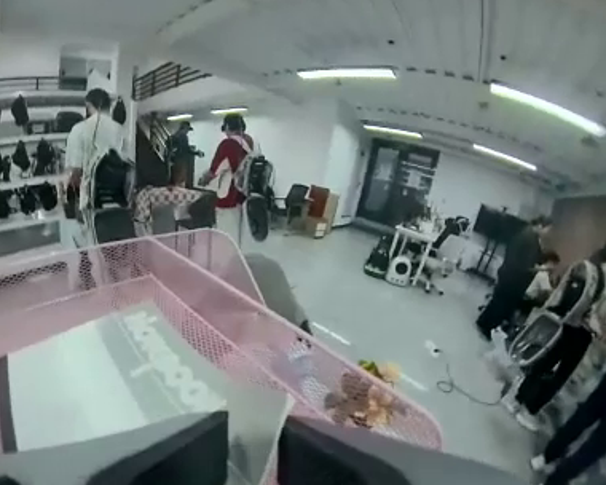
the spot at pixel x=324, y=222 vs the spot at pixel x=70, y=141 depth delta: 392 centimeters
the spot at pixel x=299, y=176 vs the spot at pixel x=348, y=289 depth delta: 221 centimeters
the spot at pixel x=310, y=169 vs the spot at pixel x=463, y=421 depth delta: 385 centimeters
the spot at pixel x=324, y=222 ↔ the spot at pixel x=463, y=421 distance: 427 centimeters
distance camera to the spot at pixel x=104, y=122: 146 centimeters
